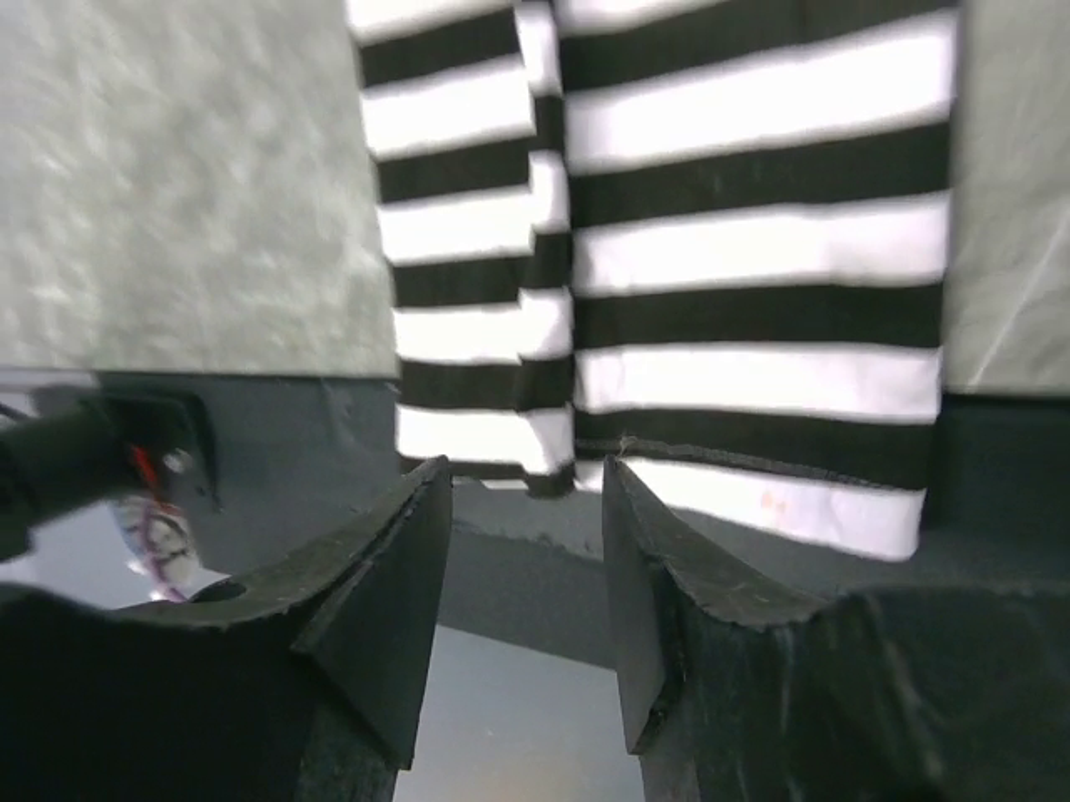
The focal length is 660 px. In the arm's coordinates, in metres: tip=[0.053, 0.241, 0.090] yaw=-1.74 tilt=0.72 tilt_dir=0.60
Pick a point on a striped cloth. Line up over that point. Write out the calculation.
Striped cloth: at (729, 335)
Going straight down, the gripper lands at: (663, 378)
Offset right in the image ≈ 0.019 m
Offset up in the image ≈ 0.017 m
Image right, in the arm's axes = (cos(yaw), sin(yaw)) = (cos(-1.74), sin(-1.74)) = (-0.168, -0.986)
Image up, in the arm's axes = (-sin(yaw), cos(yaw)) = (0.986, -0.168)
Move = offset right · image right + offset up · image up = 0.019 · (-0.168, -0.986) + 0.017 · (0.986, -0.168) = (0.014, -0.022) m
Goal = tip + move = (0.053, 0.241) + (0.014, -0.022) = (0.067, 0.219) m
Length of the move = √(0.014² + (-0.022)²) = 0.026 m
Lined up before the move (within 0.02 m)? 0.026 ≥ 0.02, so no
